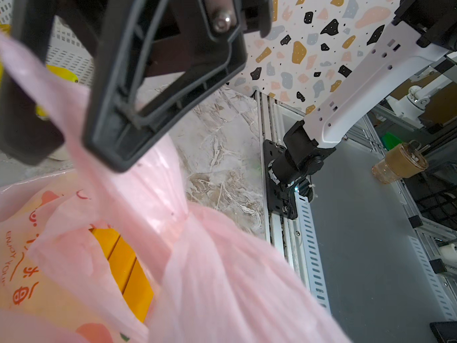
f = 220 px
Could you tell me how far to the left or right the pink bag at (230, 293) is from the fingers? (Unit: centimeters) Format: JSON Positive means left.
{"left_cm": -0.8}
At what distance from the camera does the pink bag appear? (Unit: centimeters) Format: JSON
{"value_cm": 6.4}
